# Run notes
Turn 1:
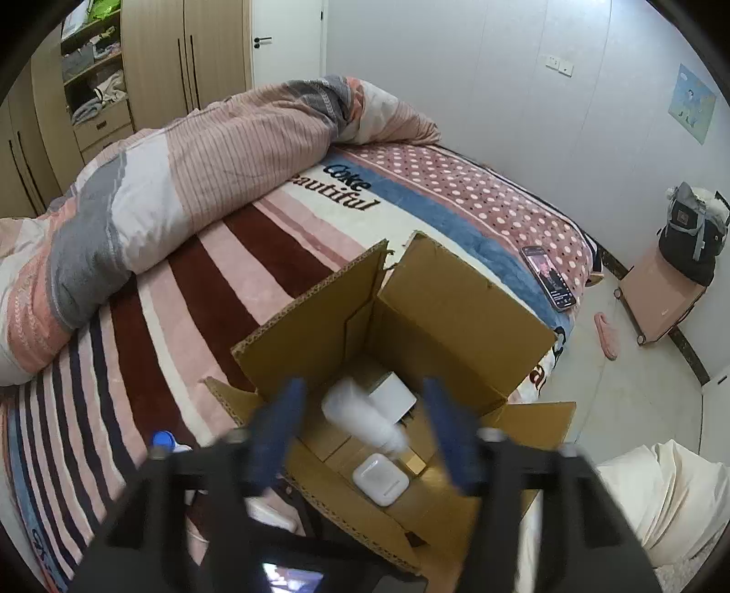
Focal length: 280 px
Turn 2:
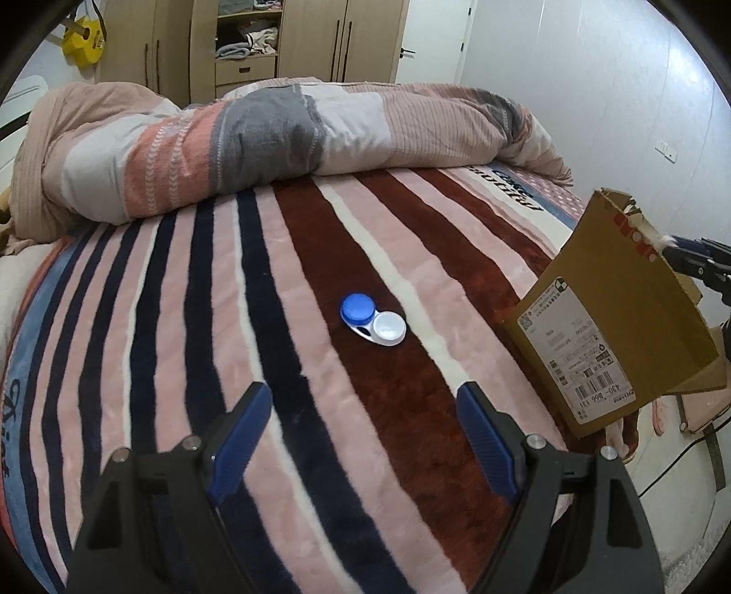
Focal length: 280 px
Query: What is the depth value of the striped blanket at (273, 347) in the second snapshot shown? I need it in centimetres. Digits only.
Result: 23.2
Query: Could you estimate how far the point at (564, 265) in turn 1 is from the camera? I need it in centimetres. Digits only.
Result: 47.5
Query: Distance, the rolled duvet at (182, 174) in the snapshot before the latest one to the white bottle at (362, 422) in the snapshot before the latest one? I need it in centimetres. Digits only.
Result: 52.2
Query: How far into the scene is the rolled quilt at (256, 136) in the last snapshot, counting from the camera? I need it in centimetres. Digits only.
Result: 35.5
